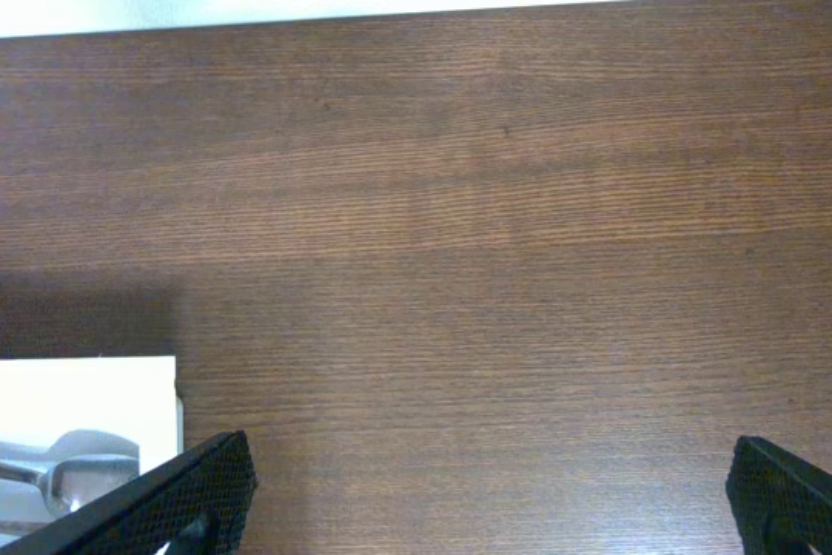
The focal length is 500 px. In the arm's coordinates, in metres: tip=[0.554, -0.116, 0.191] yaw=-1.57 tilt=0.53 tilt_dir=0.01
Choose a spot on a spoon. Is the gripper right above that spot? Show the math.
Spoon: at (83, 477)
Going straight down, the gripper lands at: (488, 369)
Offset right in the picture ≈ -0.229 m
Offset up in the picture ≈ -0.064 m
Picture right, in the arm's axes = (cos(yaw), sin(yaw)) = (cos(-1.57), sin(-1.57)) = (0.001, -1.000)
Picture up, in the arm's axes = (-sin(yaw), cos(yaw)) = (1.000, 0.001)
Move = offset right · picture right + offset up · picture up = -0.229 · (0.001, -1.000) + (-0.064) · (1.000, 0.001) = (-0.064, 0.229) m
Target = tip + move = (0.554, -0.116) + (-0.064, 0.229) = (0.490, 0.113) m
Length of the move = √((-0.064)² + 0.229²) = 0.238 m
Lined up (within 0.02 m)? 0.238 ≥ 0.02, so no
